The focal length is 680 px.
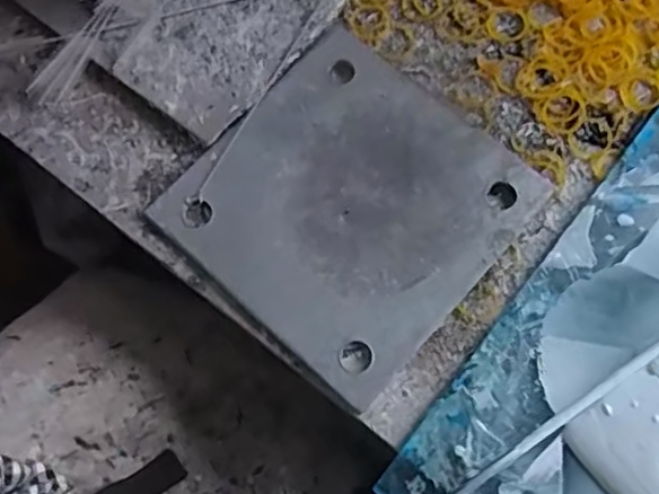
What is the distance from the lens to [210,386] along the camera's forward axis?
20.18 inches

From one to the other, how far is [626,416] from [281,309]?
0.694 feet

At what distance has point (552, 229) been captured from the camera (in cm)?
43.8

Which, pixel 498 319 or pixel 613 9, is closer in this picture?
pixel 498 319

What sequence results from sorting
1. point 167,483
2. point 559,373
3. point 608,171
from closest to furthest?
point 559,373, point 608,171, point 167,483

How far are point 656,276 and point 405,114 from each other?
0.190 meters

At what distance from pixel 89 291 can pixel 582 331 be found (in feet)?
1.209

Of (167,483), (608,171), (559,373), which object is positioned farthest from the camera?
(167,483)

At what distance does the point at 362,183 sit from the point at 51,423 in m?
0.271

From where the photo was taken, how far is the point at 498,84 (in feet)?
1.554

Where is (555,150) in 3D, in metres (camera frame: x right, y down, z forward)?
(0.152, -0.065, 0.455)

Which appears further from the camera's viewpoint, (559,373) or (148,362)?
(148,362)

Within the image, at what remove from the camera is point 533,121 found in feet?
1.517

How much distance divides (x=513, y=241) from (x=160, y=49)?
0.277m

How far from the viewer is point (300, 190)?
44.7cm

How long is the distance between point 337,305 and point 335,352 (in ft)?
0.097

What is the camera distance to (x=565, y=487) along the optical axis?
1.261ft

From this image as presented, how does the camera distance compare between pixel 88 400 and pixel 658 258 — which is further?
pixel 88 400

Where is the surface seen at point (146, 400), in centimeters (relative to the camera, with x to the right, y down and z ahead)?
(-13.3, 11.2, 49.3)

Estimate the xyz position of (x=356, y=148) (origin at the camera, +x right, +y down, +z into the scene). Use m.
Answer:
(0.018, -0.066, 0.455)

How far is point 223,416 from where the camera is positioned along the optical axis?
517mm

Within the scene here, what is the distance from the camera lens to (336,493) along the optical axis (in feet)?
1.536

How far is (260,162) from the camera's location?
1.489 ft
